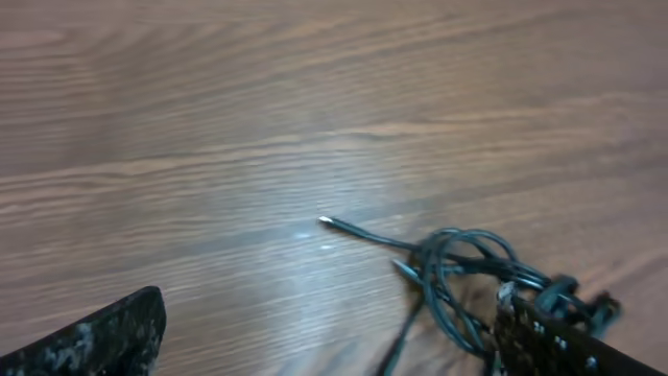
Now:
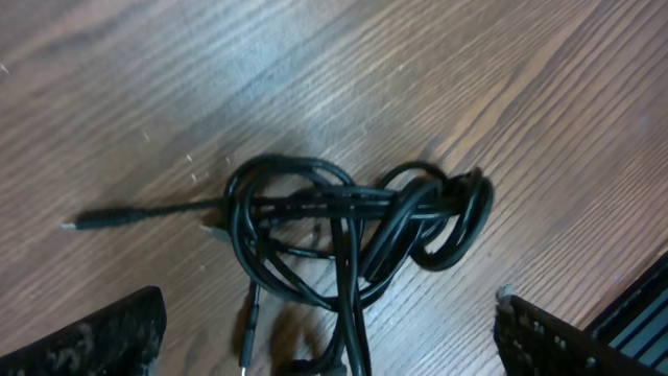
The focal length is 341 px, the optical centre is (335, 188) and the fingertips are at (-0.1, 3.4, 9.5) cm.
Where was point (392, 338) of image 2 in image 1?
out of view
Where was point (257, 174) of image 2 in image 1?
[448, 237]
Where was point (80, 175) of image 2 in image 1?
[339, 197]
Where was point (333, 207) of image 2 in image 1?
[502, 270]
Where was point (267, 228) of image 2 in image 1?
[449, 272]
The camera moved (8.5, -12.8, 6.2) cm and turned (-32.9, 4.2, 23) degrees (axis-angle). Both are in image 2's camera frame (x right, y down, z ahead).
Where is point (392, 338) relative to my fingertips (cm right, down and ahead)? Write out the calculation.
Match in image 1: out of view, so can't triangulate
Depth ≈ 22.7 cm
Right of the camera ≈ 3.9 cm
Down from the camera ≈ 10.1 cm
From the fingertips = (right, down, depth) - fingertips = (3.9, 10.1, 22.7) - (-0.1, 3.4, 9.5) = (4.0, 6.7, 13.2) cm
Would the fingertips close on that exact spot? no
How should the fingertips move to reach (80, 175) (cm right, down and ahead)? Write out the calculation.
Match in image 1: (339, 197)
Lens distortion: small
Without the rotation = (339, 197) rotated by (32.9, -4.2, -23) degrees = (272, -11)
Disparity in x = 272 - 80 = 192 px
Pixels from centre = 272 - 335 = -63 px
Depth = (focal length · move right - pixels from centre · move ahead) / disparity = (341 · 8.5 - (-63) · 6.2) / 192 = (2898.5 - (-390.6)) / 192 = 3289.1 / 192 = 17.1 cm
Right of the camera = (x - centre x) · depth / focal length = (80 - 335) · 17.1 / 341 = -12.8 cm
Down from the camera = (y - centre y) · depth / focal length = (175 - 188) · 17.1 / 341 = -0.7 cm
From the fingertips = (right, down, depth) - fingertips = (-12.8, -0.7, 17.1) - (-0.1, 3.4, 9.5) = (-12.7, -4.1, 7.6) cm
Would the fingertips close on that exact spot? no
